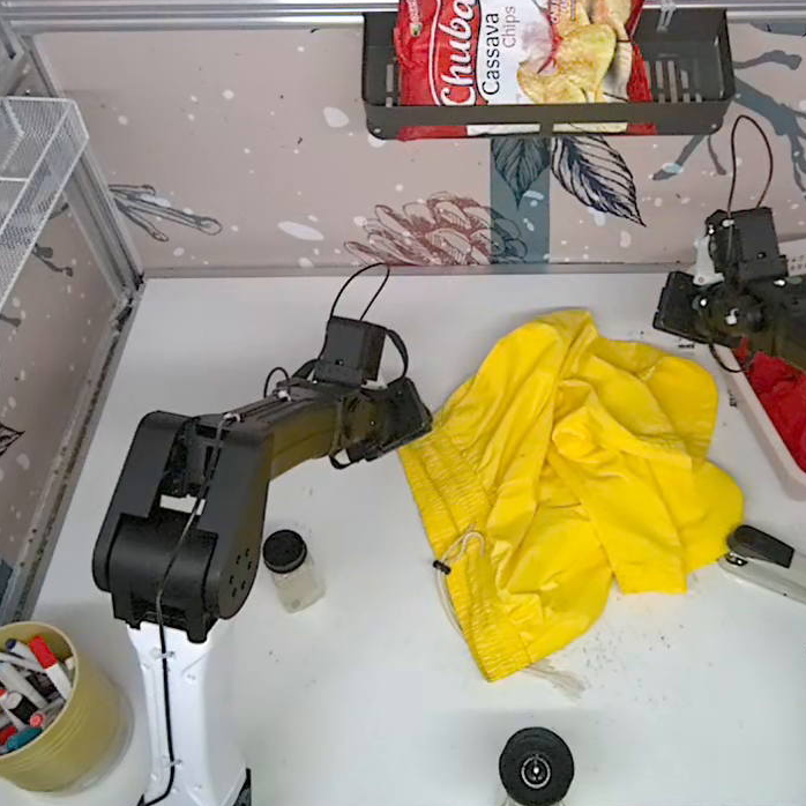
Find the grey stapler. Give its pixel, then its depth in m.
(748, 551), 0.904 m
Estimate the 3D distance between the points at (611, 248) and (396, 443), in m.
0.509
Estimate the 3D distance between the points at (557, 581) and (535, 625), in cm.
5.9
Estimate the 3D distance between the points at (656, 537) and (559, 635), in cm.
15.6
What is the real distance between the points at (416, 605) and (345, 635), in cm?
8.0
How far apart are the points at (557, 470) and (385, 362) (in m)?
0.291
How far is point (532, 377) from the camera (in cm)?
103.4
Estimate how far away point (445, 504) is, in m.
0.966
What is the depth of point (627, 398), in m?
1.047
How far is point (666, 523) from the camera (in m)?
0.933
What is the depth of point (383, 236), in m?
1.257
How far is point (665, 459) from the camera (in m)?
0.957
